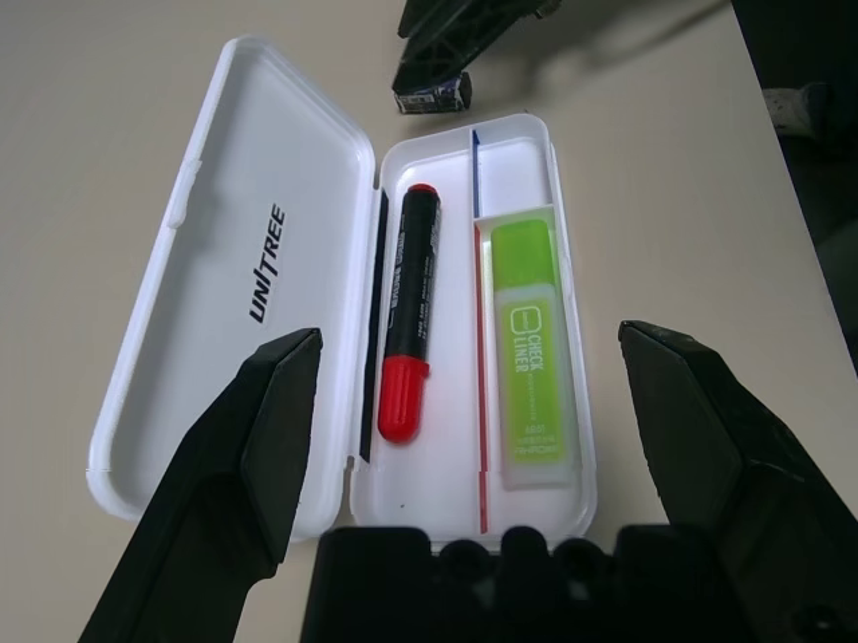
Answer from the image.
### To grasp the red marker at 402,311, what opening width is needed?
About 1.6 cm across.

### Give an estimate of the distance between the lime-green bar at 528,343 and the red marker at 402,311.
That's roughly 5.4 cm.

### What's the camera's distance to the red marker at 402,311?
It's 21.7 cm away.

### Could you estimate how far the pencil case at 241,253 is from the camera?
Maybe 19.1 cm.

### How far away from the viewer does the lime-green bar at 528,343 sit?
The camera is 19.6 cm from the lime-green bar at 528,343.

